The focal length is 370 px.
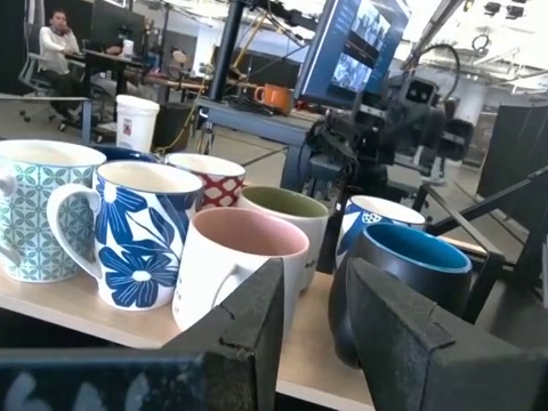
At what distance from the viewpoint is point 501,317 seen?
545mm

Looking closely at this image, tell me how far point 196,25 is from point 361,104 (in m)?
4.387

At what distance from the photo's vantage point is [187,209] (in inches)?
11.15

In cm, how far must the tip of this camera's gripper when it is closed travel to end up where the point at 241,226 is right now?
21.5

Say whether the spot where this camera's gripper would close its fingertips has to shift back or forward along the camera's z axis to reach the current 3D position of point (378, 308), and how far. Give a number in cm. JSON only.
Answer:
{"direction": "back", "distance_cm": 3.1}

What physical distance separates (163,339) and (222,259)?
82mm

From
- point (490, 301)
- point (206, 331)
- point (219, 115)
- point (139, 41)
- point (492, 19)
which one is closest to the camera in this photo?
point (206, 331)

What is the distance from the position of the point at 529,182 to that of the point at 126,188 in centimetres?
75.7

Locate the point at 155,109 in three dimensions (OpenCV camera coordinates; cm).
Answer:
(-113.0, -92.3, 356.5)

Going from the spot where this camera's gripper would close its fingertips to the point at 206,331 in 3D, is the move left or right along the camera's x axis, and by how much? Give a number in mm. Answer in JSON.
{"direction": "left", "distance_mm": 25}

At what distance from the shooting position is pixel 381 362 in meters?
0.079

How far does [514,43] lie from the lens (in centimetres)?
372.9

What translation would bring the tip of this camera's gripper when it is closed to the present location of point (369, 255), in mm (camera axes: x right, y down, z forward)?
(56, 16, 157)

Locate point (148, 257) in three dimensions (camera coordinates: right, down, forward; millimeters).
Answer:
(-93, 39, 277)

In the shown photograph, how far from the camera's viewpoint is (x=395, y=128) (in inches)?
21.29

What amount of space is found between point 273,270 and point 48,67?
4542 millimetres

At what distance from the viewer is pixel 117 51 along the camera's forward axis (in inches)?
161.52

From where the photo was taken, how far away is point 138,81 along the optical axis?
4018 mm

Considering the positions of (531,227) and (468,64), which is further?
(468,64)

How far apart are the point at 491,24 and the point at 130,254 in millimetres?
4606

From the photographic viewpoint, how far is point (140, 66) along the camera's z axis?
154.05 inches

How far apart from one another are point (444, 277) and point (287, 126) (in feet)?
2.996

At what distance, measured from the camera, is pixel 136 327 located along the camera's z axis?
28.1 cm

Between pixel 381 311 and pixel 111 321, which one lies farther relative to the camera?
pixel 111 321

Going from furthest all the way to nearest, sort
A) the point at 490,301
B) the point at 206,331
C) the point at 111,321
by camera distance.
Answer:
the point at 490,301, the point at 111,321, the point at 206,331

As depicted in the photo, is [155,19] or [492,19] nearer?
[492,19]

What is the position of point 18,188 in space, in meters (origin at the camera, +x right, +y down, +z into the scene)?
(-0.183, -0.012, 0.268)
